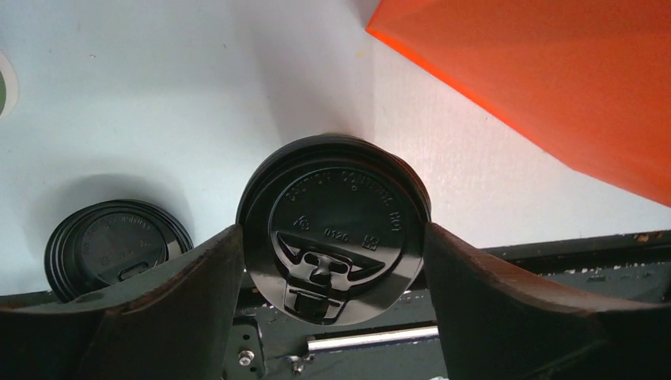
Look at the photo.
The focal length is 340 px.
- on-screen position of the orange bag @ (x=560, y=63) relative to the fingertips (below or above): above
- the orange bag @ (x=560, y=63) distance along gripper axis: 0.6 inches
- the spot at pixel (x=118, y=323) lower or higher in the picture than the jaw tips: lower
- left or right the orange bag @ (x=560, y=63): right
